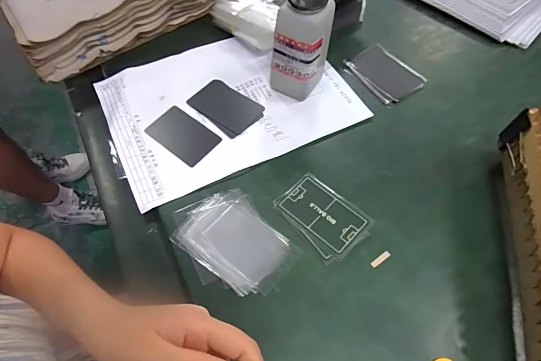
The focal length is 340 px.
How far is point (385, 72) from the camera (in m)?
0.440
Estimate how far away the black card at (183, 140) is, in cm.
41.1
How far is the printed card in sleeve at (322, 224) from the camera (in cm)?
35.4
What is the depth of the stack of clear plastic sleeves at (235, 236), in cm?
34.4
